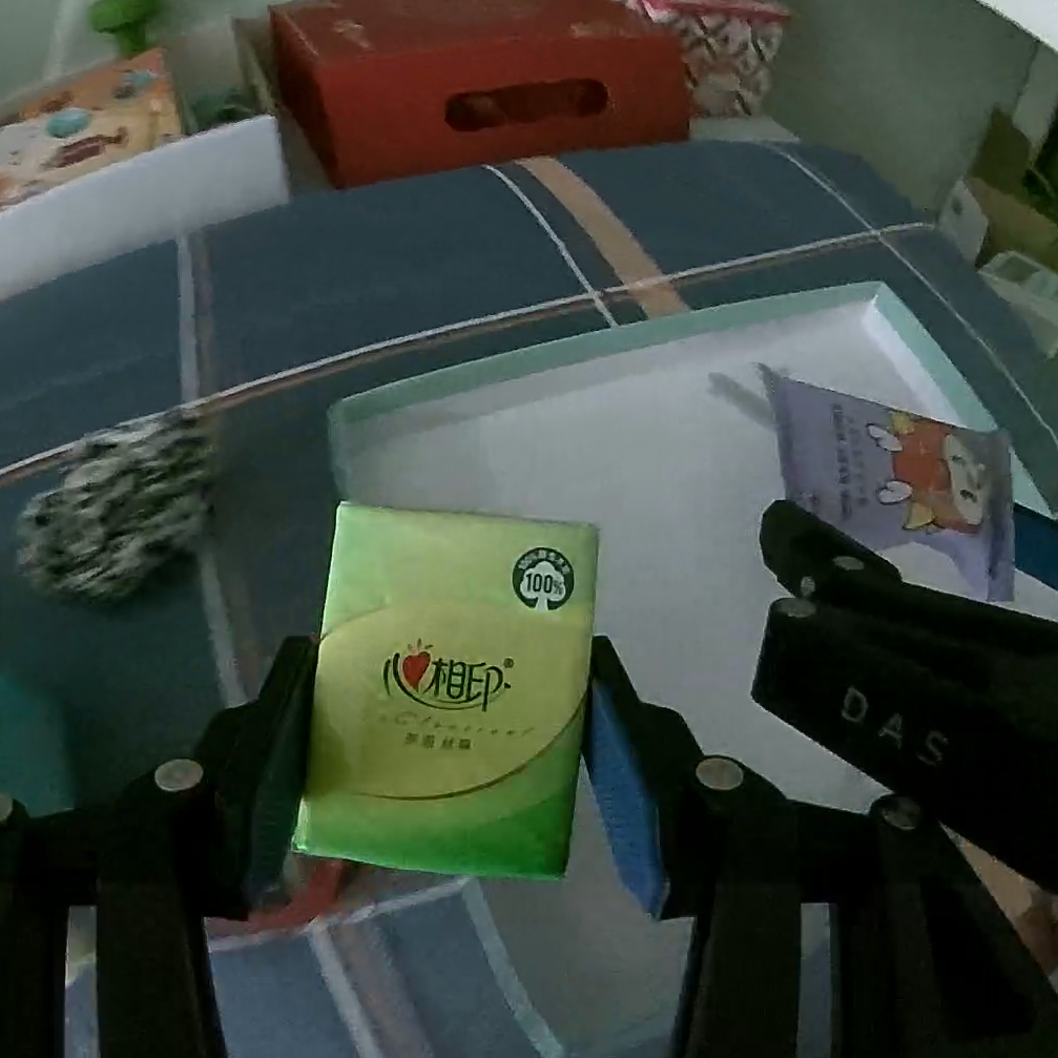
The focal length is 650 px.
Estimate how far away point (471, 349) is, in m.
0.287
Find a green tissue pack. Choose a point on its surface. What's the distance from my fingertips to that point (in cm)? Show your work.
Where the fingertips would meet: pixel (439, 657), depth ~ 13.1 cm
Green tissue pack: pixel (449, 680), depth ~ 10.2 cm
Forward = object depth - fingertip depth = 10.2 - 13.1 = -2.9 cm
Right of the fingertips ~ 0.2 cm
Down from the fingertips ~ -0.4 cm
Total distance = sqrt(forward**2 + right**2 + down**2) = sqrt((-2.9)**2 + 0.2**2 + (-0.4)**2) = 2.9 cm
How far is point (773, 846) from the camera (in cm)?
6.0
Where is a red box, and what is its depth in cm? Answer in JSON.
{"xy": [474, 71], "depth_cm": 42.2}
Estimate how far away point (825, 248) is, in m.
0.331
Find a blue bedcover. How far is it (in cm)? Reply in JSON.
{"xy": [392, 290], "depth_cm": 31.1}
